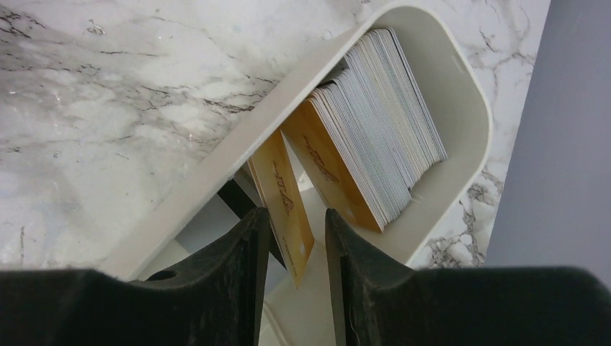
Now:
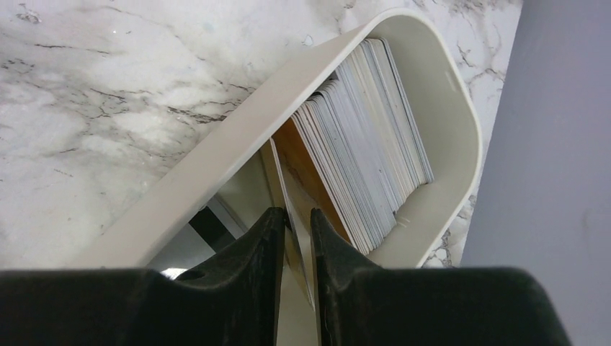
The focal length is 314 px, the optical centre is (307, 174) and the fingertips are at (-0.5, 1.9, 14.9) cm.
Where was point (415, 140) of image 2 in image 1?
[427, 121]
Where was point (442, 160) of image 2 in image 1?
[454, 140]
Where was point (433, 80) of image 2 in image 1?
[439, 65]
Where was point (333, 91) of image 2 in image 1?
[345, 79]
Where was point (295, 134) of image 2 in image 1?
[316, 117]
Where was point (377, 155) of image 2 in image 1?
[390, 136]
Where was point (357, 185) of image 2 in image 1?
[373, 163]
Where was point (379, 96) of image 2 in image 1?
[389, 81]
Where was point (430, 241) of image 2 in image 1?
[441, 213]
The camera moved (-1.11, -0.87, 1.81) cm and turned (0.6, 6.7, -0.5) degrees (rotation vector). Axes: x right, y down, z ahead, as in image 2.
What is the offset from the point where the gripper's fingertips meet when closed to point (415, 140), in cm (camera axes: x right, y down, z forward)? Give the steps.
Same point in image 1: (427, 121)
Lens distortion: small
Without the rotation = (427, 121) rotated by (-0.6, -6.7, 0.5) degrees = (387, 127)
Parallax in x = 387 - 415 = -28 px
Pixels from centre = 387 - 307 = 80 px
Depth = (focal length · move right - pixels from centre · move ahead) / parallax = (314 · (-1.11) - 80 · 1.81) / (-28) = (-348.54 - 144.8) / (-28) = -493.34 / (-28) = 17.6 cm
Right of the camera = (x - centre x) · depth / focal length = (415 - 307) · 17.6 / 314 = 6.1 cm
Down from the camera = (y - centre y) · depth / focal length = (140 - 174) · 17.6 / 314 = -1.9 cm
From the fingertips = (right, down, depth) - fingertips = (6.1, -1.9, 17.6) - (-0.5, 1.9, 14.9) = (6.6, -3.8, 2.7) cm
If I closed now, would that point be between the fingertips? no
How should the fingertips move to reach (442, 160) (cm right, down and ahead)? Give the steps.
Same point in image 1: (454, 140)
Lens distortion: small
Without the rotation = (454, 140) rotated by (-0.6, -6.7, 0.5) degrees = (412, 146)
Parallax in x = 412 - 442 = -30 px
Pixels from centre = 412 - 307 = 105 px
Depth = (focal length · move right - pixels from centre · move ahead) / parallax = (314 · (-1.11) - 105 · 1.81) / (-30) = (-348.54 - 190.05) / (-30) = -538.59 / (-30) = 18.0 cm
Right of the camera = (x - centre x) · depth / focal length = (442 - 307) · 18.0 / 314 = 7.7 cm
Down from the camera = (y - centre y) · depth / focal length = (160 - 174) · 18.0 / 314 = -0.8 cm
From the fingertips = (right, down, depth) - fingertips = (7.7, -0.8, 18.0) - (-0.5, 1.9, 14.9) = (8.2, -2.7, 3.1) cm
If I closed now, would that point be between the fingertips? no
